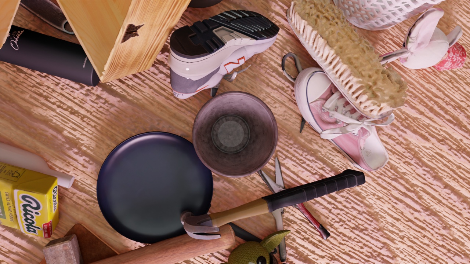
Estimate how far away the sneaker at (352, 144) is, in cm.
60.8
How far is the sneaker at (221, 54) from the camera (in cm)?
57.6
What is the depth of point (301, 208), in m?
0.631
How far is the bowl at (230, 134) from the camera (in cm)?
59.4
